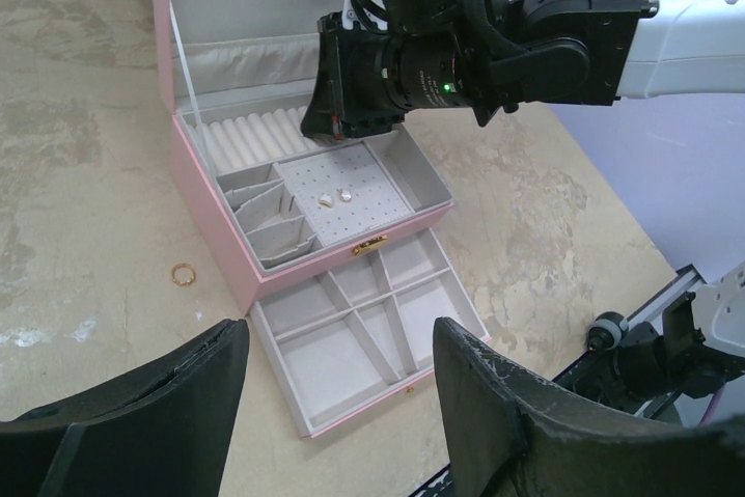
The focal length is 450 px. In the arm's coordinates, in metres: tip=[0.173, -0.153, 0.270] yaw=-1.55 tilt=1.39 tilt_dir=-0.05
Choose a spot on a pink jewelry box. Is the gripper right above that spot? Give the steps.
Pink jewelry box: at (327, 258)
Spot straight below the gripper: (232, 441)
Offset right in the image ≈ 0.051 m
Offset up in the image ≈ 0.140 m
Image right, in the arm's axes = (cos(yaw), sin(yaw)) = (cos(-1.55), sin(-1.55)) = (0.021, -1.000)
Image up, in the arm's axes = (-sin(yaw), cos(yaw)) = (1.000, 0.021)
Move = offset right × image right + offset up × image up = 0.051 × (0.021, -1.000) + 0.140 × (1.000, 0.021) = (0.141, -0.048) m
New position = tip + move = (0.173, -0.153) + (0.141, -0.048) = (0.314, -0.201) m
Distance to move = √(0.141² + (-0.048)²) = 0.149 m
Lined up (within 0.02 m)? 0.149 ≥ 0.02, so no
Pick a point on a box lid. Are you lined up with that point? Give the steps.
Box lid: at (250, 38)
Spot straight below the gripper: (232, 441)
Offset right in the image ≈ -0.048 m, ignoring height (the point only appears right of the landing spot because of the viewpoint)
Offset up in the image ≈ 0.312 m
Image right, in the arm's axes = (cos(yaw), sin(yaw)) = (cos(-1.55), sin(-1.55)) = (0.021, -1.000)
Image up, in the arm's axes = (-sin(yaw), cos(yaw)) = (1.000, 0.021)
Move = offset right × image right + offset up × image up = -0.048 × (0.021, -1.000) + 0.312 × (1.000, 0.021) = (0.311, 0.055) m
New position = tip + move = (0.173, -0.153) + (0.311, 0.055) = (0.484, -0.098) m
Distance to move = √(0.311² + 0.055²) = 0.316 m
Lined up (within 0.02 m)? 0.316 ≥ 0.02, so no
